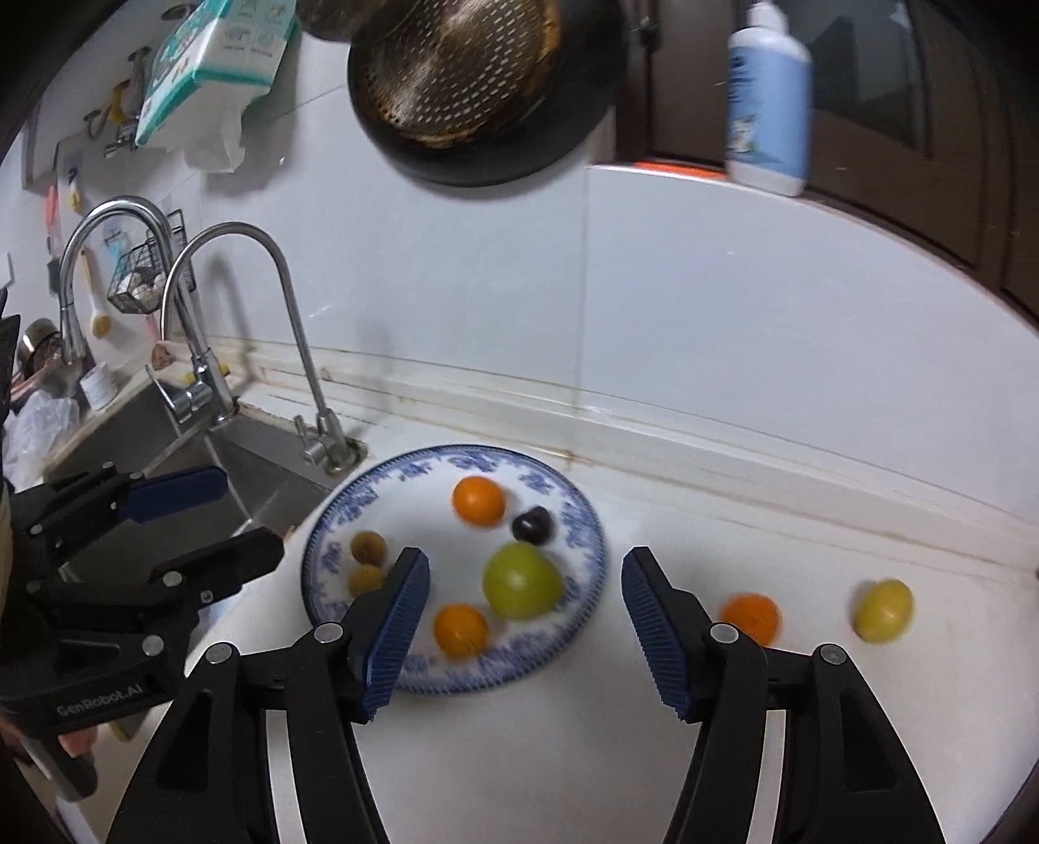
Confirm or deny: the green-yellow fruit at pixel column 521, row 582 is wider than 6 cm. No.
Distance of the curved faucet at pixel column 330, row 449 from the lens? (in cm) 35.9 cm.
